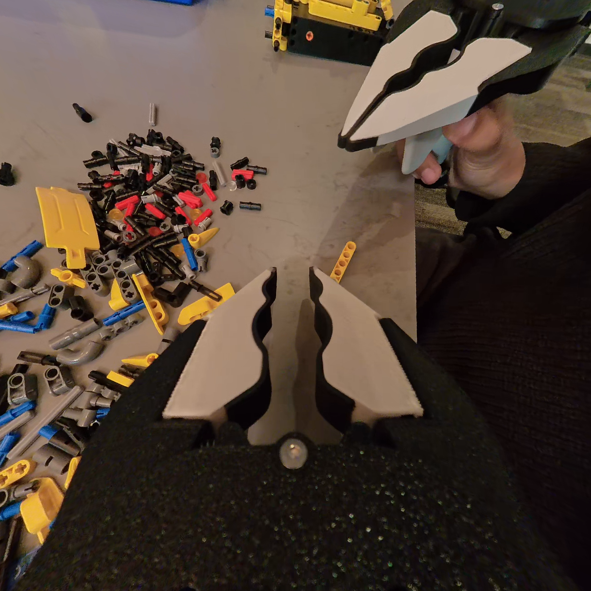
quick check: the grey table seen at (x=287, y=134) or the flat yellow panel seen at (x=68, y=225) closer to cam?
That would be the flat yellow panel.

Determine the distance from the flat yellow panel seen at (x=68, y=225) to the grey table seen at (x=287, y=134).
Straight line: 7.1 inches.

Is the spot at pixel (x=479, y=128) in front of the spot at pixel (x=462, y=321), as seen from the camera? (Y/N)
Y.

